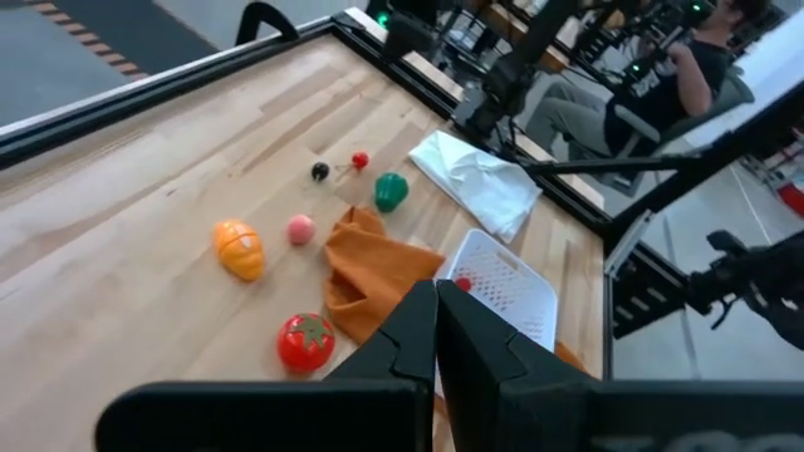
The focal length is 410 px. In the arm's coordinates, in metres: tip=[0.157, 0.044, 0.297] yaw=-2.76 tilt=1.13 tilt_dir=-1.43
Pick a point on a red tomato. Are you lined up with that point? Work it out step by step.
Red tomato: pixel (305, 340)
Spot straight below the gripper: below the image
Gap right in the image ≈ 0.026 m
Gap up in the image ≈ 0.111 m
Image right, in the arm's axes = (cos(yaw), sin(yaw)) = (cos(-2.76), sin(-2.76)) = (-0.928, -0.372)
Image up, in the arm's axes = (-sin(yaw), cos(yaw)) = (0.372, -0.928)
Move = gap right × image right + gap up × image up = 0.026 × (-0.928, -0.372) + 0.111 × (0.372, -0.928) = (0.017, -0.113) m
Goal = tip + move = (0.157, 0.044) + (0.017, -0.113) = (0.174, -0.069) m
Length of the move = √(0.017² + (-0.113)²) = 0.114 m
Lined up (within 0.02 m)? 0.114 ≥ 0.02, so no
